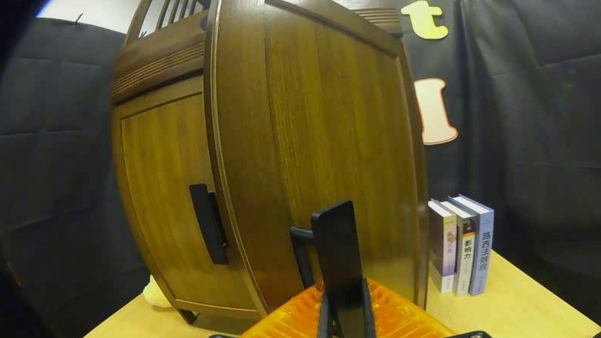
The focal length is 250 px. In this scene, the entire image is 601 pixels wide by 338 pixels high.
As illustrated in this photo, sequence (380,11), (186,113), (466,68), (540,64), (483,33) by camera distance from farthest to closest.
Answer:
1. (466,68)
2. (483,33)
3. (540,64)
4. (186,113)
5. (380,11)

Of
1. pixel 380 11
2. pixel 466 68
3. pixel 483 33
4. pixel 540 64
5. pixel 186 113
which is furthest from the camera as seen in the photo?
pixel 466 68

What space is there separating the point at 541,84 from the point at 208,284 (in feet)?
3.72

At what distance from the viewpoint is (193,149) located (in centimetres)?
36.3

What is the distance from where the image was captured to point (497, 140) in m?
0.74

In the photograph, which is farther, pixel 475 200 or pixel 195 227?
pixel 475 200

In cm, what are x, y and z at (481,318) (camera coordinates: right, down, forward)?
(36.4, 37.3, 32.1)

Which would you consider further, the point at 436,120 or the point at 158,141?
the point at 436,120

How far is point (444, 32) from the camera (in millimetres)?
897

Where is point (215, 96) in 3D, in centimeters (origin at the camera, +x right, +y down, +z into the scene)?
(-4.9, -4.6, 12.7)

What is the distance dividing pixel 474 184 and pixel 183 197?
1.12 m

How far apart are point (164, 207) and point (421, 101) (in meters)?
1.08

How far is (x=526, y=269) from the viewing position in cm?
53.7

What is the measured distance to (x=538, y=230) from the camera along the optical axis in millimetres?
509

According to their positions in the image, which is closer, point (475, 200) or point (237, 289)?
point (237, 289)

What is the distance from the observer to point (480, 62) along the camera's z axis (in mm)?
775

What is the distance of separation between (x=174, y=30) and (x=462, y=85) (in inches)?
45.39

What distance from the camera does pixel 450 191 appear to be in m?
0.98

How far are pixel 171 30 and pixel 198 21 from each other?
6.6 centimetres

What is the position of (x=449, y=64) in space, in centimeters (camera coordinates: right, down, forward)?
(68.6, -58.4, 91.2)

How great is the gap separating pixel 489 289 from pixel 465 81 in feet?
3.33

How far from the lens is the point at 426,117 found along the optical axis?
989 millimetres

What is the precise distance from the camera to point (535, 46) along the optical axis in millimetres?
443
